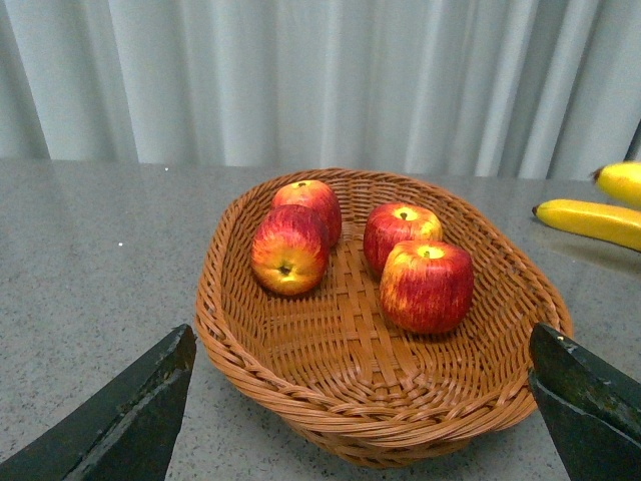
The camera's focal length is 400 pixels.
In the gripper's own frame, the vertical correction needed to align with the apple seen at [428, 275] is 0.08m down.
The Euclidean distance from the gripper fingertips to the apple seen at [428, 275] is 0.18m.
